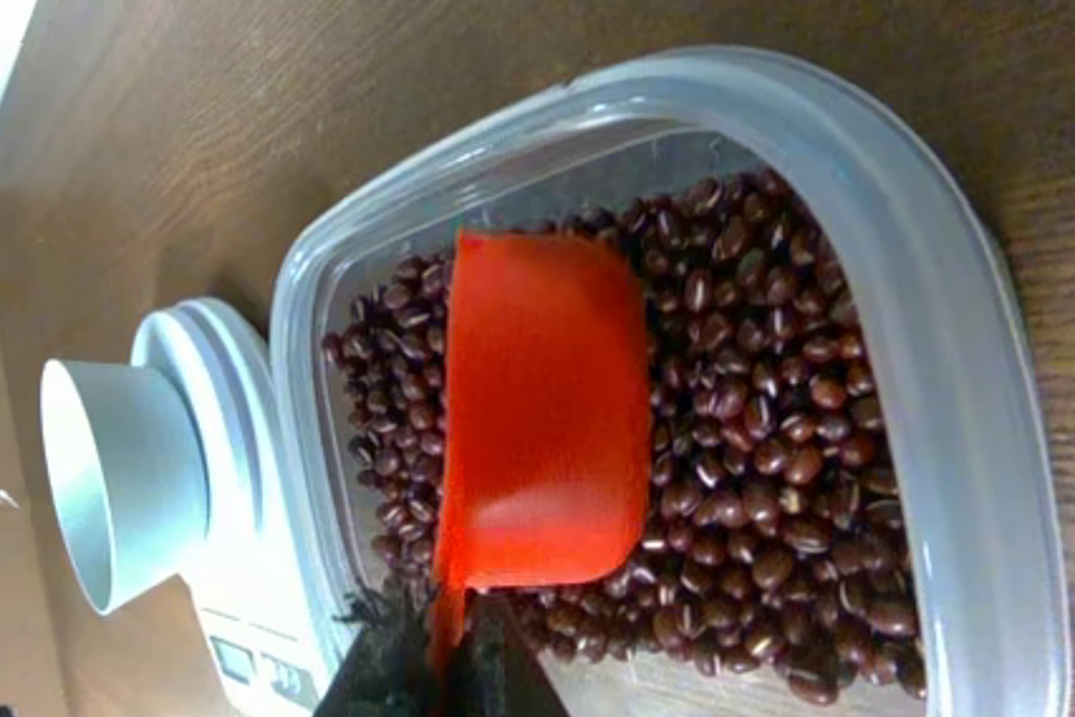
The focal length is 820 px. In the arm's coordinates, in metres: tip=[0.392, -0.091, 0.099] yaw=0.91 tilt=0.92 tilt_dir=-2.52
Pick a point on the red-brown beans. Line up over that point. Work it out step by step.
Red-brown beans: pixel (765, 463)
Spot straight below the gripper: (808, 478)
Gap right in the image ≈ -0.006 m
Gap up in the image ≈ 0.001 m
Image right, in the arm's axes = (cos(yaw), sin(yaw)) = (cos(0.91), sin(0.91)) = (0.614, 0.790)
Image up, in the arm's axes = (-sin(yaw), cos(yaw)) = (-0.790, 0.614)
Move = gap right * image right + gap up * image up = -0.006 * (0.614, 0.790) + 0.001 * (-0.790, 0.614) = (-0.004, -0.004) m
New position = tip + move = (0.392, -0.091) + (-0.004, -0.004) = (0.388, -0.095) m
Length of the move = sqrt((-0.004)^2 + (-0.004)^2) = 0.006 m
Lined up before moving (within 0.02 m)? 0.006 < 0.02, so yes
